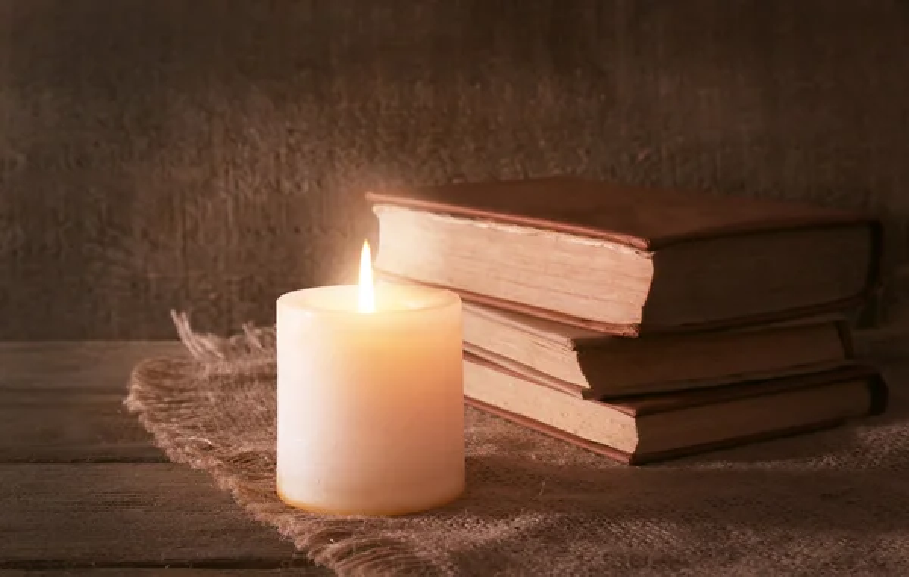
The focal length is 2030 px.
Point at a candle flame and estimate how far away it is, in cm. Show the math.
Position in the image: (365, 282)
Opposite edges: (365, 241), (367, 311)
Size in the image = sqrt((367 - 365)^2 + (311 - 241)^2) = 70 px
True size: about 2.9 cm
Distance = focal length * true size / size in the image = 2030 * 2.9 / 70 = 84.1 cm
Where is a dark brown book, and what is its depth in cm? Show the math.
Position in the image: (626, 255)
Opposite edges: (381, 237), (876, 268)
Size in the image = sqrt((876 - 381)^2 + (268 - 237)^2) = 496 px
True size: about 22.6 cm
Distance = focal length * true size / size in the image = 2030 * 22.6 / 496 = 92.5 cm
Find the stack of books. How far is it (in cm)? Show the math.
Position in the image: (644, 309)
Opposite edges: (376, 259), (876, 373)
Size in the image = sqrt((876 - 376)^2 + (373 - 259)^2) = 513 px
True size: about 23.2 cm
Distance = focal length * true size / size in the image = 2030 * 23.2 / 513 = 91.8 cm
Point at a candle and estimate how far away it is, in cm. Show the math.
Position in the image: (368, 399)
Opposite edges: (365, 244), (368, 514)
Size in the image = sqrt((368 - 365)^2 + (514 - 244)^2) = 270 px
True size: about 10.8 cm
Distance = focal length * true size / size in the image = 2030 * 10.8 / 270 = 81.2 cm
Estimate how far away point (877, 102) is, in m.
1.148
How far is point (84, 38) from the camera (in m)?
1.142
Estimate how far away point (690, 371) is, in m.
0.904
